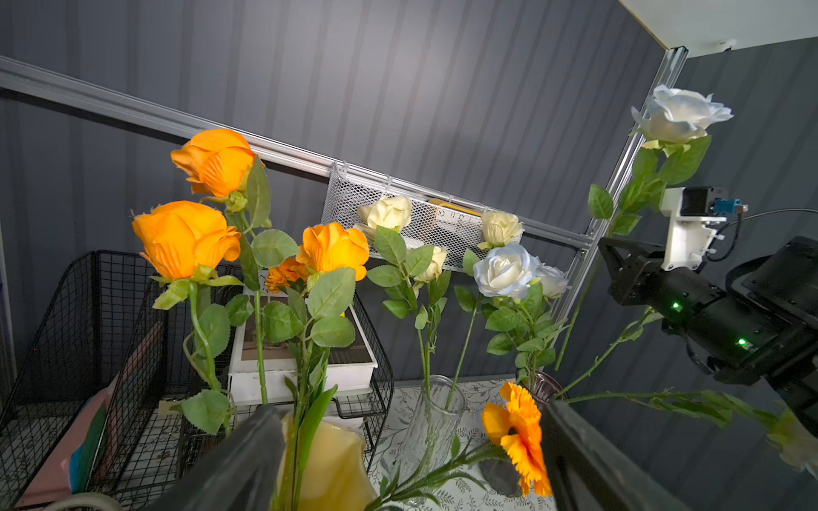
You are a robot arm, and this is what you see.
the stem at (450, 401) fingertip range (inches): 16.9
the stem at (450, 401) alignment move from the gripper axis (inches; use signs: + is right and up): 2.7, -13.1
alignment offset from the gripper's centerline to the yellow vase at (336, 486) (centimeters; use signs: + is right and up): -7.6, -25.3
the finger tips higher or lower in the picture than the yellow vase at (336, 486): higher
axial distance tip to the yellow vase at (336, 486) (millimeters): 104
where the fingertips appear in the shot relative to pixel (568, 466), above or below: above
